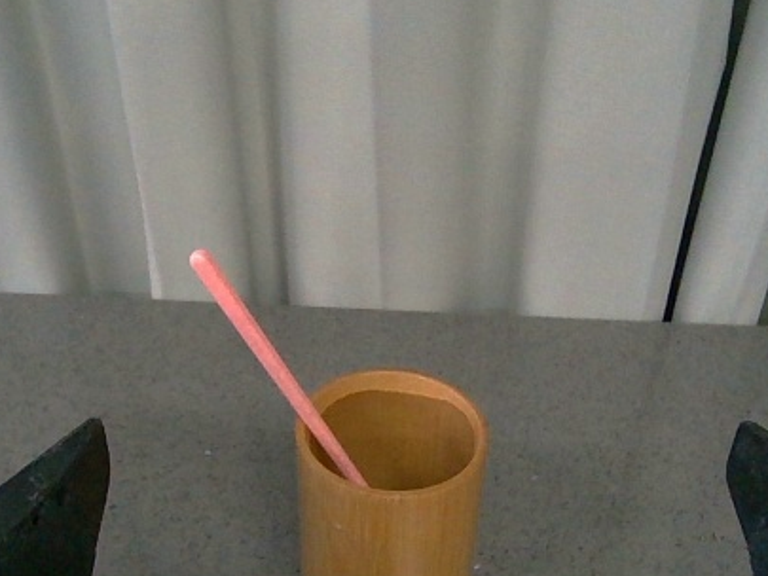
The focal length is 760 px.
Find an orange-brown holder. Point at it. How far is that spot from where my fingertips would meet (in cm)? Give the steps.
Where the fingertips would meet: at (402, 443), depth ≈ 10.0 cm
Orange-brown holder: at (391, 540), depth ≈ 30.0 cm
Ahead = object depth − fingertip depth = 30.0 − 10.0 = 20.0 cm
Right of the fingertips ≈ 1.1 cm
Down from the fingertips ≈ 8.4 cm
Total distance = √(ahead² + right² + down²) = √(20.0² + 1.1² + 8.4²) = 21.7 cm
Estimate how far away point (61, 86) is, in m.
0.624
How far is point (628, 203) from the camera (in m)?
0.574
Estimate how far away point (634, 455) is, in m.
0.489
